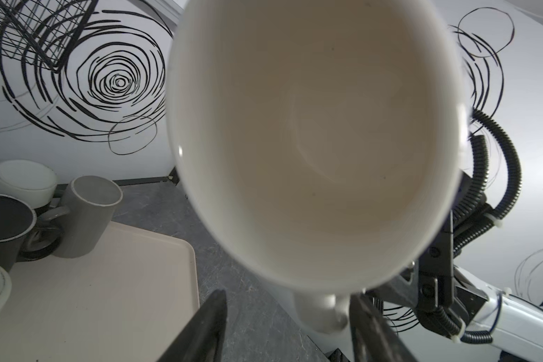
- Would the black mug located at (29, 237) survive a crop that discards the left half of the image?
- no
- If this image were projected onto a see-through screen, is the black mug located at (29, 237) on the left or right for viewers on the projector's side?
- left
